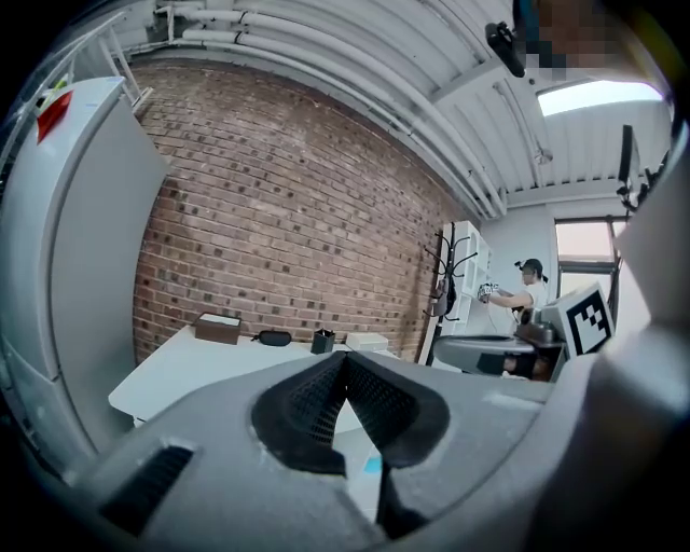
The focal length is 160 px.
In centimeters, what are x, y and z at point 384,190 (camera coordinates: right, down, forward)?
(30.6, -63.4, 117.1)

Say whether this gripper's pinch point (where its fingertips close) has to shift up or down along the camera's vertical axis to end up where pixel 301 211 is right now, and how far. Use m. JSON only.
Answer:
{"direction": "up", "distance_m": 0.396}

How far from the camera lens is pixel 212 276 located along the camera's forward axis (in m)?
0.680

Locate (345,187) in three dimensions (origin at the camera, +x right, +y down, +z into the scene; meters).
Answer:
(0.004, -0.563, 1.010)

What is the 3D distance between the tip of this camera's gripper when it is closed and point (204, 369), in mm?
632

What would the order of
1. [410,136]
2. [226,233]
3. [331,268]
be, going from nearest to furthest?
[226,233]
[331,268]
[410,136]

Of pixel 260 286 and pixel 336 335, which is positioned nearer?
pixel 260 286

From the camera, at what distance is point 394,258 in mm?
1231

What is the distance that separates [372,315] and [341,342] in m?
0.295

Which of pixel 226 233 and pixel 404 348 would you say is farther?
pixel 404 348

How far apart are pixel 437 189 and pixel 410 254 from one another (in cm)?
92.1

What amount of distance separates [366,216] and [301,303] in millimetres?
719

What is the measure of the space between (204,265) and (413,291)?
1.484 metres

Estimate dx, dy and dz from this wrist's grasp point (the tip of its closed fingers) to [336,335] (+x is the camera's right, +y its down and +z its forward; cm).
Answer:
(-6.0, 36.4, 90.6)

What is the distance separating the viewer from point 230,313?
0.722 metres

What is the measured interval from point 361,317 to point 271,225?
2.673ft

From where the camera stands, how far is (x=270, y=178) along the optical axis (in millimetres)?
788

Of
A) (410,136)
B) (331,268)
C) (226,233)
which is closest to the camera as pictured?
(226,233)

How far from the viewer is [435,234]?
4.943ft

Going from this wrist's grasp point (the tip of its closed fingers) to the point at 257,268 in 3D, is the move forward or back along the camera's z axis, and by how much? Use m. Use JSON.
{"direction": "forward", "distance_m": 0.675}

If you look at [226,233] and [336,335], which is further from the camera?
[336,335]

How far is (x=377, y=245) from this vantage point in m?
1.151

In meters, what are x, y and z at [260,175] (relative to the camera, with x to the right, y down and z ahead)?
(-0.464, -0.531, 0.760)

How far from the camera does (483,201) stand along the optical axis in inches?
65.28

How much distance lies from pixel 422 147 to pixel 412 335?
1781mm

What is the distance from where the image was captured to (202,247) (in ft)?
2.128

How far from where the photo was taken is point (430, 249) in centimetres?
147.1
